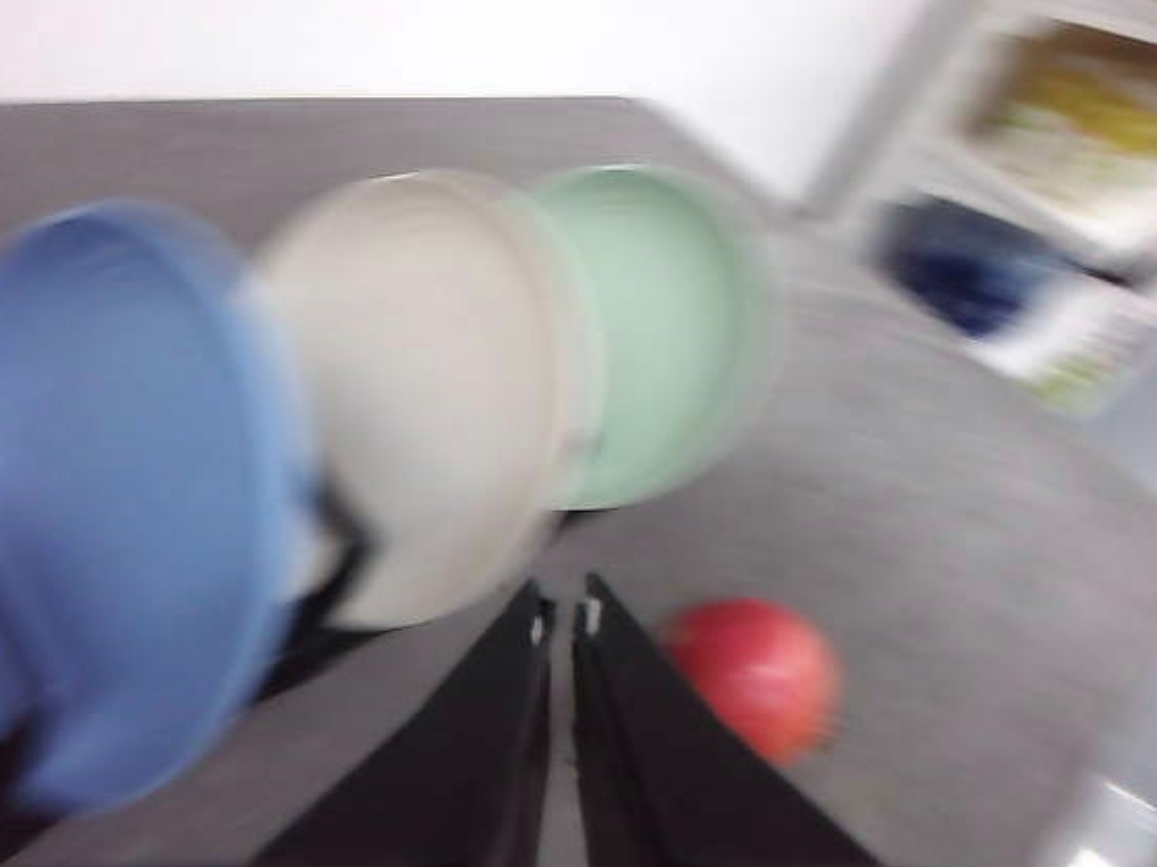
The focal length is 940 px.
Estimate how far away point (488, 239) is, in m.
0.43
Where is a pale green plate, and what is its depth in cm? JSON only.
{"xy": [681, 297], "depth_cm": 55.4}
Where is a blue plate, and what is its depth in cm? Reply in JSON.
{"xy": [108, 480], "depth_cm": 36.9}
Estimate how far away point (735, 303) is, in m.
0.53
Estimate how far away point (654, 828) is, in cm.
7.2
